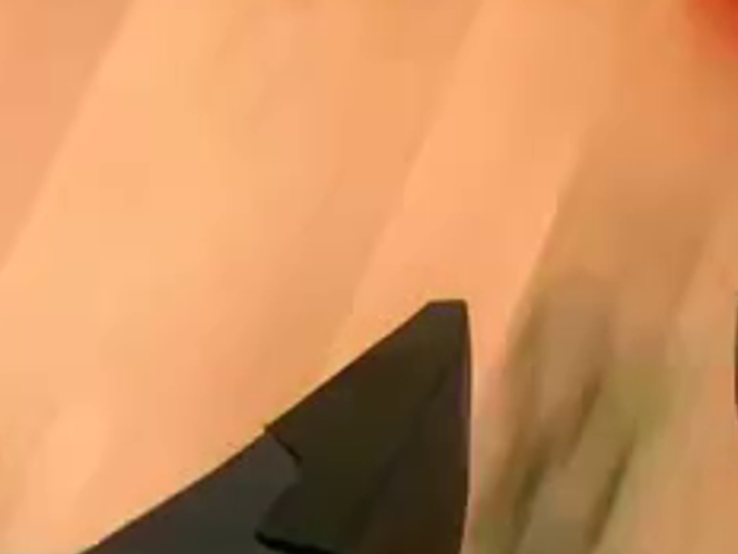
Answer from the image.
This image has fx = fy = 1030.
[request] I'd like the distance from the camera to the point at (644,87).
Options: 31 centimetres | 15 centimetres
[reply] 31 centimetres
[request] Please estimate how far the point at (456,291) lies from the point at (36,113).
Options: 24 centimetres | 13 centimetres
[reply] 13 centimetres
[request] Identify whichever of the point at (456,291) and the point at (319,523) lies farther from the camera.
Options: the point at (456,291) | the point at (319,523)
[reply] the point at (456,291)
